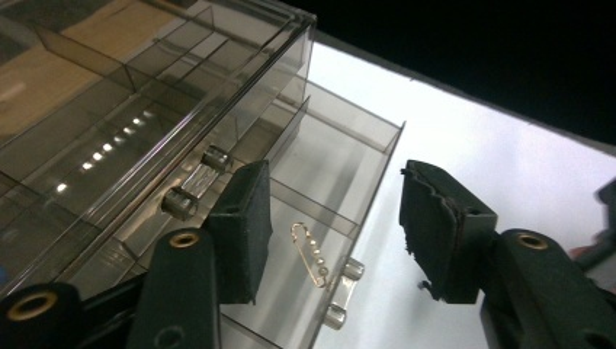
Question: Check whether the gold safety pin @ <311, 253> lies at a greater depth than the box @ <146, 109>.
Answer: Yep.

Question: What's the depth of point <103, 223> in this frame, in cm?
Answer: The depth is 10 cm.

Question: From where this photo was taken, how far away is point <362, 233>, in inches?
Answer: It's 9 in away.

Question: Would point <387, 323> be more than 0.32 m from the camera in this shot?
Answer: Nope.

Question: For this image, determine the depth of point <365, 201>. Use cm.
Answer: It's roughly 24 cm from the lens.

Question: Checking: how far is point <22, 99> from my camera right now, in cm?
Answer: The camera is 17 cm from point <22, 99>.

